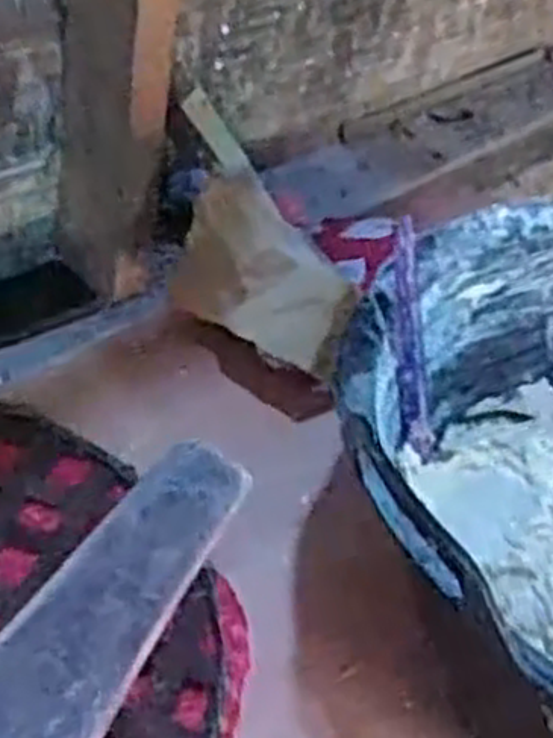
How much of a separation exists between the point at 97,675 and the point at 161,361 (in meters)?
0.628

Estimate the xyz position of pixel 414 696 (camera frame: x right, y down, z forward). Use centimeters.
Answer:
(7.3, 17.6, 64.5)

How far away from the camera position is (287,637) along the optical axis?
0.666 metres

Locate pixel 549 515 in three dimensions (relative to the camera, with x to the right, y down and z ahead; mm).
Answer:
(144, 76, 626)

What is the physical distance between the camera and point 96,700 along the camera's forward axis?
0.206 metres

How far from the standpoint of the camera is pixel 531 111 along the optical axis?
1.415 meters

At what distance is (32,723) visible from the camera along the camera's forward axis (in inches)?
8.00

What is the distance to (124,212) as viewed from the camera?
94.7 cm

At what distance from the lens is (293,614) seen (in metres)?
0.678

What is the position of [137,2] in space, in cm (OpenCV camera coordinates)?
(-10.5, -27.8, 81.4)

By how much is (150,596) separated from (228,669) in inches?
17.23

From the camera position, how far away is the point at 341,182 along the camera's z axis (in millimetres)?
1206

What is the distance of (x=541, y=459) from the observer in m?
0.680

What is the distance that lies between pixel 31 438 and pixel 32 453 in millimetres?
12

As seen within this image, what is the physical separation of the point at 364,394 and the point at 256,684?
0.577 ft

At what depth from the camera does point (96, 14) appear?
0.854m

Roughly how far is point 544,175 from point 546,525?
2.970ft
